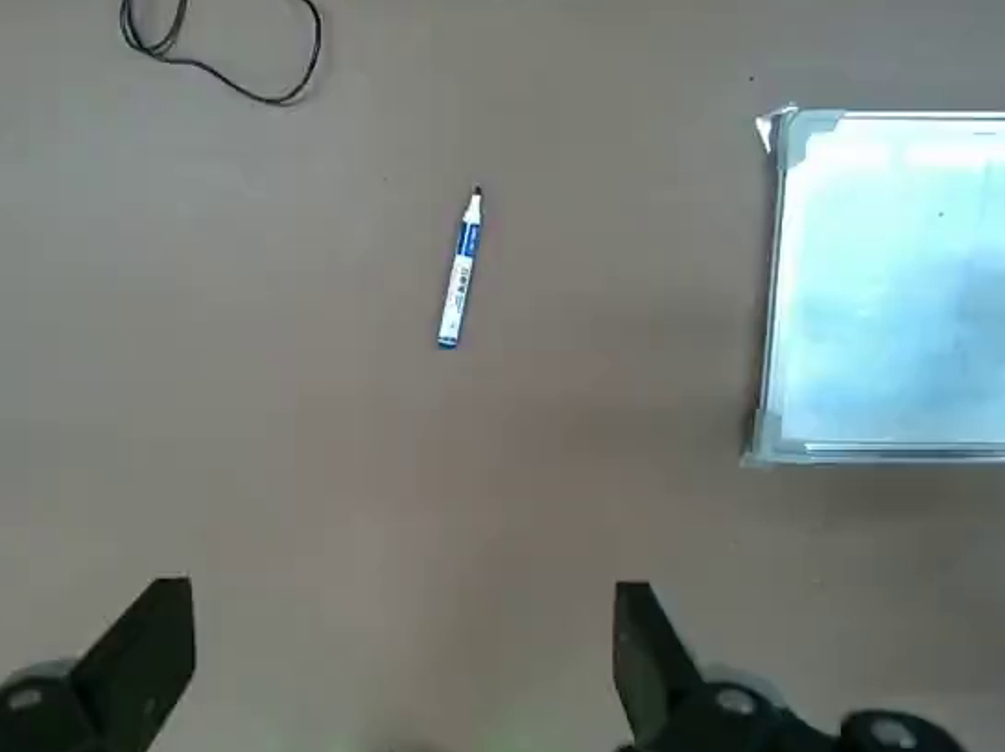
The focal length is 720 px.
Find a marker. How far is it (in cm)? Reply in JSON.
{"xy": [469, 231], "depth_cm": 59.5}
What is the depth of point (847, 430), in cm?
62.0
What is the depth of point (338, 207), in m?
0.603
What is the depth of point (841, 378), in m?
0.612
